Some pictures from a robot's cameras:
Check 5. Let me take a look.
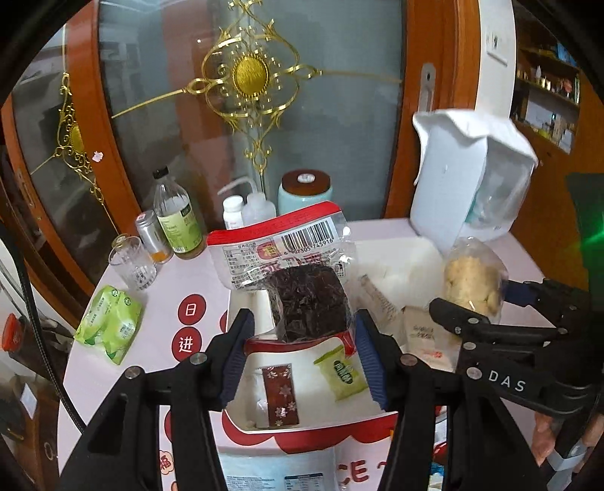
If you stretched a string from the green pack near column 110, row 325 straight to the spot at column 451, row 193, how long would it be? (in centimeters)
Best guess: 63.5 cm.
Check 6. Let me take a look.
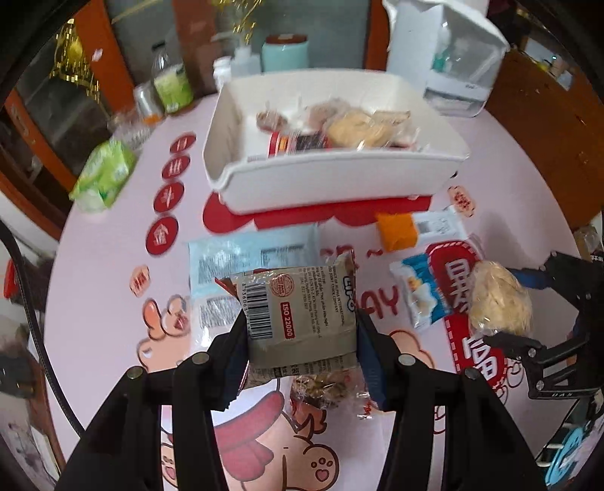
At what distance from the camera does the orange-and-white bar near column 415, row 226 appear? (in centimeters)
The depth is 24.2 cm.
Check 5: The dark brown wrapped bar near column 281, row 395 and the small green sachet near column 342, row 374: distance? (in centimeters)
Around 8.2 cm.
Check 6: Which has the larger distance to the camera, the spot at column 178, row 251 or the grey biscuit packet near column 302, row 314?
The farther one is the spot at column 178, row 251.
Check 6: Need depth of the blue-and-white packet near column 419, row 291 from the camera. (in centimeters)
Maybe 20.9 cm.
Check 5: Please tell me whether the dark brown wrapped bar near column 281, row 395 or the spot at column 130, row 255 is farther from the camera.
The spot at column 130, row 255 is further away.
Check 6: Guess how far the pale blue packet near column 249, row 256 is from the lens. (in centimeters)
The depth is 22.5 cm.
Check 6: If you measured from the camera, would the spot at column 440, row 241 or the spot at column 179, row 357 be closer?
The spot at column 179, row 357.
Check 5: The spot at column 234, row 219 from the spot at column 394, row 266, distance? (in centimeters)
29.7 cm or so.
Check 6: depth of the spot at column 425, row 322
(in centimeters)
About 20.3 cm from the camera.
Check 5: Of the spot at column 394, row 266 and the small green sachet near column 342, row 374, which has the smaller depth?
That would be the small green sachet near column 342, row 374.
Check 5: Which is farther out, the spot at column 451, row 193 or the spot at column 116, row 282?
The spot at column 116, row 282 is more distant.
